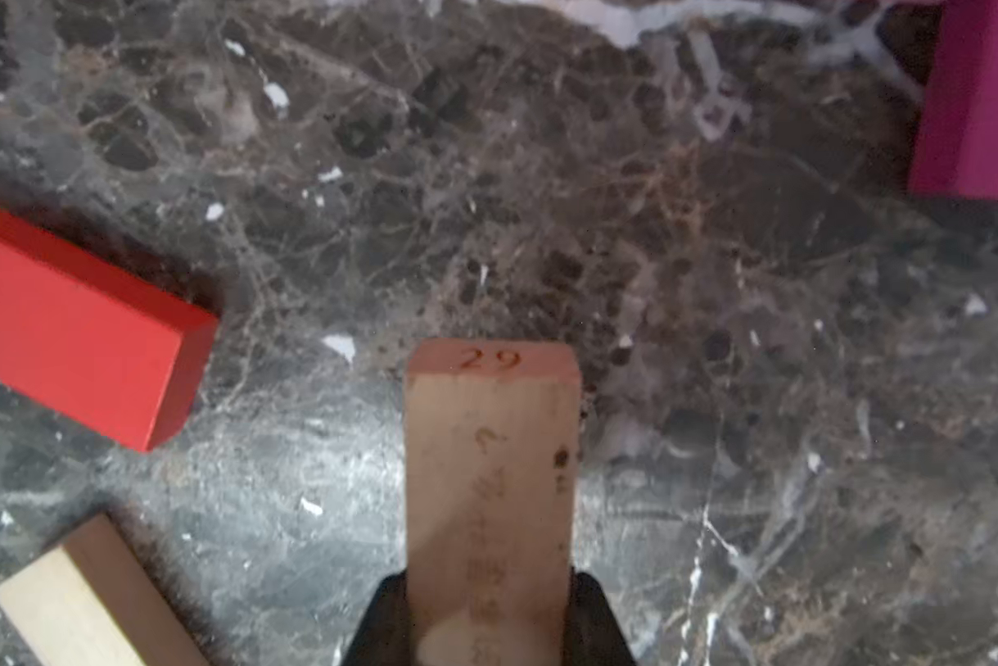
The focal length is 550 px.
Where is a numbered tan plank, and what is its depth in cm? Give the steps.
Location: (489, 392)
Edge pixels: (408, 551), (569, 551)
Size in pixels = 569 - 408 = 161 px
Actual size: about 2.4 cm
Distance = focal length * actual size / size in pixels = 550 * 2.4 / 161 = 8.2 cm
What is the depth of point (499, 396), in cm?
7.6
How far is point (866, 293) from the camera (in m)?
0.12
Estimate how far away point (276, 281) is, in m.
0.13
